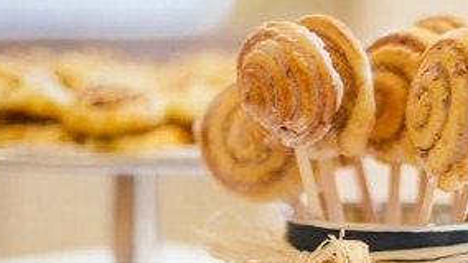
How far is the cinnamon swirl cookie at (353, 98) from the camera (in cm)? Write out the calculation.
Endpoints: (321, 14), (355, 160)
Actual span ≈ 9.9 cm
Span in the image = √((355 - 321)² + (160 - 14)²) = 150 px
Focal length ≈ 1210 px
Distance = focal length · actual span / span in the image = 1210 · 9.9 / 150 = 79.9 cm
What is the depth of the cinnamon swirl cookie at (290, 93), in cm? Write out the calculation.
Endpoints: (290, 22), (291, 148)
Actual span ≈ 8.1 cm
Span in the image = √((291 - 290)² + (148 - 22)²) = 126 px
Distance = focal length · actual span / span in the image = 1210 · 8.1 / 126 = 77.8 cm
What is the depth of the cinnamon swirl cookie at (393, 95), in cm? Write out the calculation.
Endpoints: (409, 27), (381, 161)
Actual span ≈ 9.7 cm
Span in the image = √((409 - 381)² + (161 - 27)²) = 137 px
Distance = focal length · actual span / span in the image = 1210 · 9.7 / 137 = 85.7 cm
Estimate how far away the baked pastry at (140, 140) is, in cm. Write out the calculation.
Endpoints: (84, 144), (193, 132)
Actual span ≈ 12.2 cm
Span in the image = √((193 - 84)² + (144 - 132)²) = 110 px
Distance = focal length · actual span / span in the image = 1210 · 12.2 / 110 = 134.2 cm
